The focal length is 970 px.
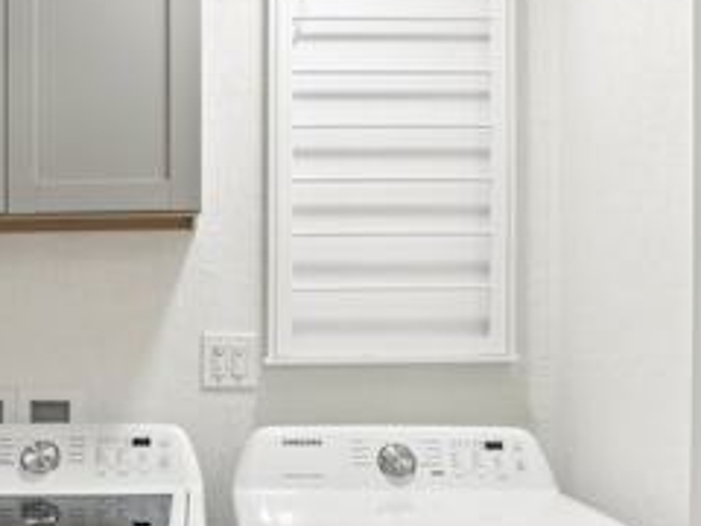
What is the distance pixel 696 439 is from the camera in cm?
141

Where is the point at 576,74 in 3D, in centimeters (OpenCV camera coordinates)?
(52, -44, 243)

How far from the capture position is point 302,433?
2.22 m

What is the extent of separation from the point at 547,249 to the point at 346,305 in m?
0.54

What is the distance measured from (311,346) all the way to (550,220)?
0.68 meters

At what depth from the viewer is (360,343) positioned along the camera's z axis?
2418 millimetres

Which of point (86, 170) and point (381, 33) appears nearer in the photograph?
point (86, 170)

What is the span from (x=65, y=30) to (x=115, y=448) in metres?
0.93

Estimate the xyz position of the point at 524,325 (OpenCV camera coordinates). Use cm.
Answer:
(43, 17, 252)

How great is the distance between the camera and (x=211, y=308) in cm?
239

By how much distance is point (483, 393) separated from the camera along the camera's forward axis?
2.49 m

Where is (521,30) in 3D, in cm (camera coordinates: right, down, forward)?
(41, -57, 255)

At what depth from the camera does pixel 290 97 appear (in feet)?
7.92

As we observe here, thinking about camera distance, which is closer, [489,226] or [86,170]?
[86,170]

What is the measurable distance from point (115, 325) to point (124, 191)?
17.0 inches

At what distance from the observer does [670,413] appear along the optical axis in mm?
1925

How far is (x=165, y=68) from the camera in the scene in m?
2.08

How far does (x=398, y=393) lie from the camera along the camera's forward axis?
2458mm

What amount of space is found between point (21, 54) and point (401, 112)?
93 cm

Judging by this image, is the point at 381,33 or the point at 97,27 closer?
the point at 97,27

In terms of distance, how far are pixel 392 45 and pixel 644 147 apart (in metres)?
0.70
